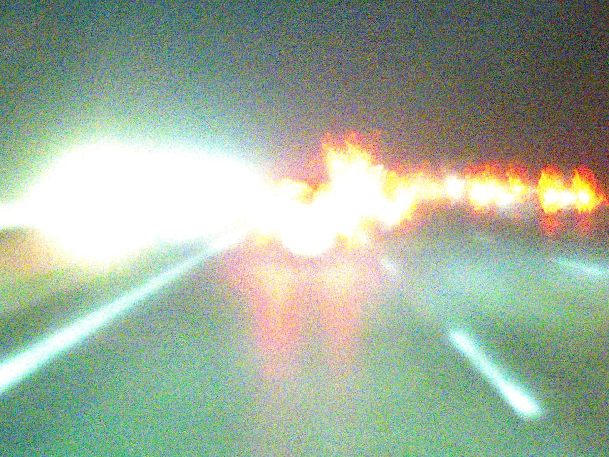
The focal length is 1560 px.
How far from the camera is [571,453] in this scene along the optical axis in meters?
9.05

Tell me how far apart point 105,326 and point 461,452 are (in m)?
8.95

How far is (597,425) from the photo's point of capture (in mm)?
10280

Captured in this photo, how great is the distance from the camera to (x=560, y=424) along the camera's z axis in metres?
10.5

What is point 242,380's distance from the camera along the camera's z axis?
42.0 ft

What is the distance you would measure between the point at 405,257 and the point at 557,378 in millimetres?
16127

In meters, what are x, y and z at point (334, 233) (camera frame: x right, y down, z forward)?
(0.55, 0.10, 28.58)

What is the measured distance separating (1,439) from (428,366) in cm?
509

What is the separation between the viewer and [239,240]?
2875 cm

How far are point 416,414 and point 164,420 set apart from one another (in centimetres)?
173

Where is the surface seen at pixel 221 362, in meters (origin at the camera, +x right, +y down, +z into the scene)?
(-0.72, 1.17, 13.67)

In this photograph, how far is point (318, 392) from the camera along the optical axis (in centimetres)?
1183

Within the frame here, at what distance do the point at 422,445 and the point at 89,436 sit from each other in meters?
2.03

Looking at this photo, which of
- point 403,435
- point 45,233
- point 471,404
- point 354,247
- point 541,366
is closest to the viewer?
point 403,435

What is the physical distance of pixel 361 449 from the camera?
938 cm

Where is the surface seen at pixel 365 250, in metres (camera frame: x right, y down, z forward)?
(1.12, 0.39, 28.78)

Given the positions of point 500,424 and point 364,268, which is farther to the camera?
point 364,268

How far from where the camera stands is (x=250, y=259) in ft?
94.6

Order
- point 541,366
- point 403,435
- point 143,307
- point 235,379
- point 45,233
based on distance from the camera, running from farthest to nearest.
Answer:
1. point 45,233
2. point 143,307
3. point 541,366
4. point 235,379
5. point 403,435

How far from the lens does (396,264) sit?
28838mm

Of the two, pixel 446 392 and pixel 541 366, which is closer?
pixel 446 392

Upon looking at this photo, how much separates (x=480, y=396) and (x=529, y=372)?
5.64 ft

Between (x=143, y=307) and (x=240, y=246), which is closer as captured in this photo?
(x=143, y=307)
